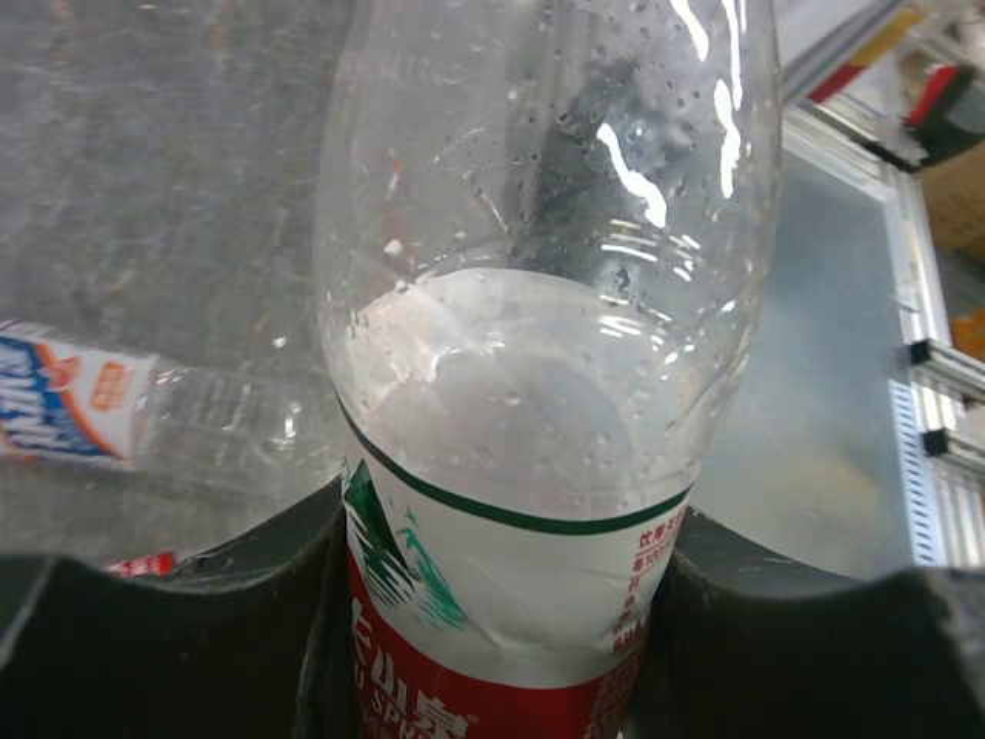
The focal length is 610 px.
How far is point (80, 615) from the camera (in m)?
0.04
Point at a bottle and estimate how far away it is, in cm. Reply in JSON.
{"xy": [80, 401], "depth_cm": 28.5}
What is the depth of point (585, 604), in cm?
7.3
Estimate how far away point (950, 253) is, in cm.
244.4
